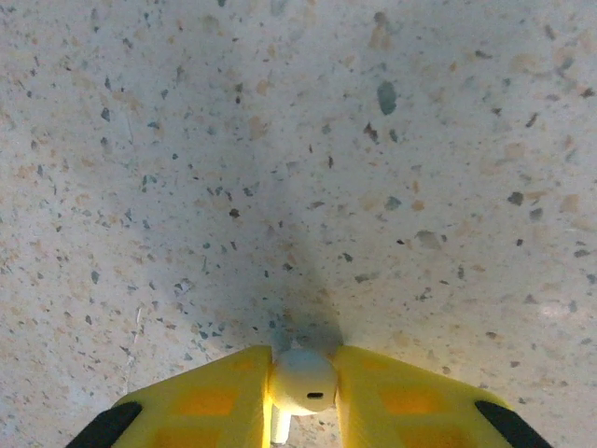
The distance from the camera to the spot at (308, 261) comes out to 84mm.
The actual distance between the spot at (36, 333) and the spot at (547, 357) is close to 156mm.
The estimated depth of the spot at (362, 229) from the camera is 77mm.
Of the spot at (36, 333) and the spot at (547, 357), the one farther from the camera is the spot at (36, 333).
